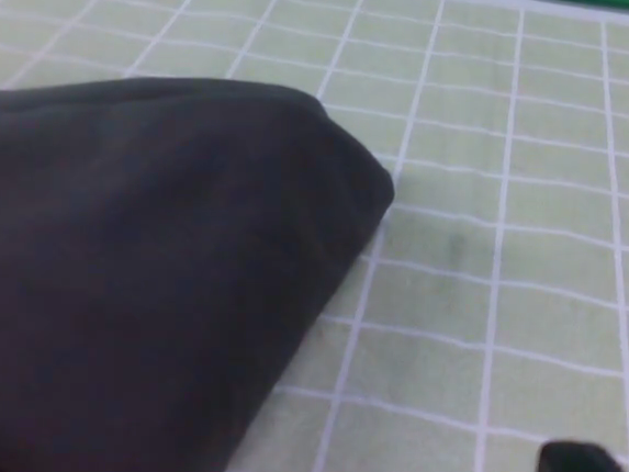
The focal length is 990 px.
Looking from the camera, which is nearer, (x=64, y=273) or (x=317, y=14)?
(x=64, y=273)

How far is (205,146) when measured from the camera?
1.121 ft

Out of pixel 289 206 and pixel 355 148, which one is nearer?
pixel 289 206

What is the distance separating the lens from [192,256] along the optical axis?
11.91 inches

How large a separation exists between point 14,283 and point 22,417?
46 millimetres

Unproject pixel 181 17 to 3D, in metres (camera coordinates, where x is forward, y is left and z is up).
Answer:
(0.569, 0.075, 0.124)

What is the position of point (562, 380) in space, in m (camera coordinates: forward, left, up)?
(0.338, -0.085, -0.049)

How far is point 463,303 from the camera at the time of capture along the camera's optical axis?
1.208ft

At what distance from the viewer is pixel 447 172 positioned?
44.6cm

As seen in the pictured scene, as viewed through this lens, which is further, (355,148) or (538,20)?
(538,20)

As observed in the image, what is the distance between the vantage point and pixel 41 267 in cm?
29.1

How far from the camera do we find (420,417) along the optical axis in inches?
12.53

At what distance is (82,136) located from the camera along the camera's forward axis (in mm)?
352

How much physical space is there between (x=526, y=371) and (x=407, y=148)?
0.507 ft

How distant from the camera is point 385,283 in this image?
0.376m

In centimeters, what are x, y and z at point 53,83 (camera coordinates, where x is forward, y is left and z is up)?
(49.3, 12.8, 7.5)

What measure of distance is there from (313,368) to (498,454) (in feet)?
0.222

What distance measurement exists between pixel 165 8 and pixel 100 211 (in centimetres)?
29.2

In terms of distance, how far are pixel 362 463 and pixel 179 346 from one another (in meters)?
0.068

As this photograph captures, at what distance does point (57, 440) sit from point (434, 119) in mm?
289

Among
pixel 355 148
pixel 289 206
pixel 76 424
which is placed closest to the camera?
pixel 76 424

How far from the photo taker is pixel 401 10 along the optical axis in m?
0.598

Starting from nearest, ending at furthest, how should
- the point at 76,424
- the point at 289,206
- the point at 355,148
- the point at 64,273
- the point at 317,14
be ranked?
the point at 76,424
the point at 64,273
the point at 289,206
the point at 355,148
the point at 317,14
